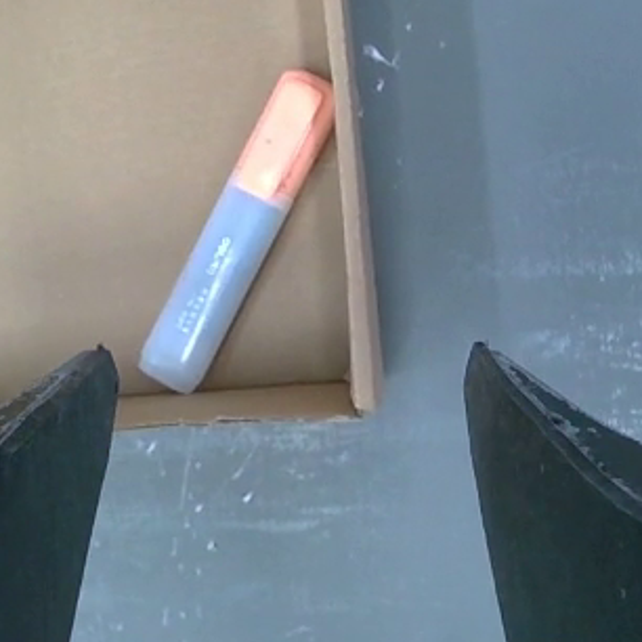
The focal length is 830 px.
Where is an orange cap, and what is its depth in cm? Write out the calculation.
Position in the image: (294, 126)
Edges: (260, 196), (319, 78)
Span in the image = √((319 − 260)² + (196 − 78)²) = 132 px
Actual span ≈ 4.4 cm
Distance from the camera = focal length × actual span ÷ span in the image = 830 × 4.4 ÷ 132 = 27.7 cm
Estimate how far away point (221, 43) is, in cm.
29.6
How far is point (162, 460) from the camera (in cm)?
30.0
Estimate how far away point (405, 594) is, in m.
0.288
